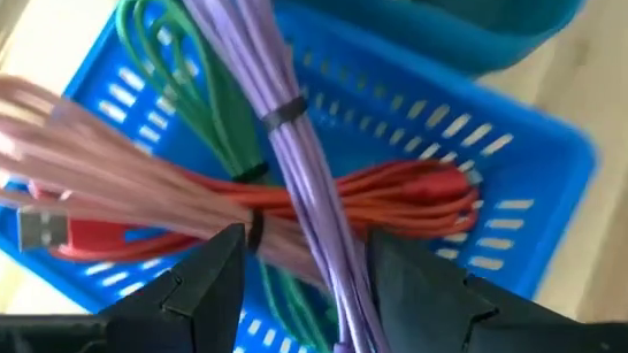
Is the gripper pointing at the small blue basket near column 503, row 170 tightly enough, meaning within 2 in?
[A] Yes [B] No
B
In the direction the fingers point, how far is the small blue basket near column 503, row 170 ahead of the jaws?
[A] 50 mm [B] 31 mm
B
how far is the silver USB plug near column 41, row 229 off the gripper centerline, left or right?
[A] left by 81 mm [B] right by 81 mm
A
